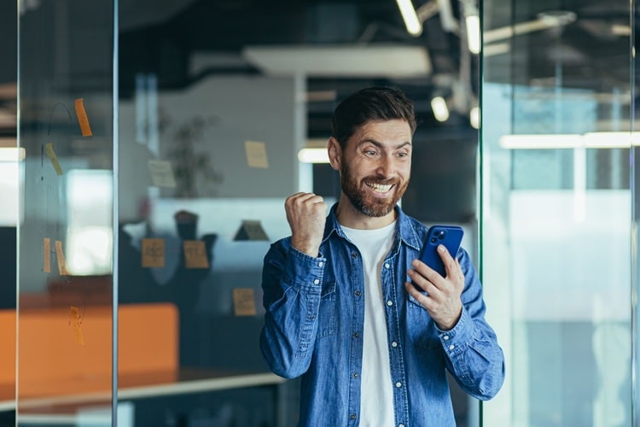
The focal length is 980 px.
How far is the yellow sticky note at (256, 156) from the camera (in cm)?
575.0
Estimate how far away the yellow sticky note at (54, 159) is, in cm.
258.4
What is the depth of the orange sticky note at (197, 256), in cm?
541.4
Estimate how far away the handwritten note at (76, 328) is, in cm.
242.4
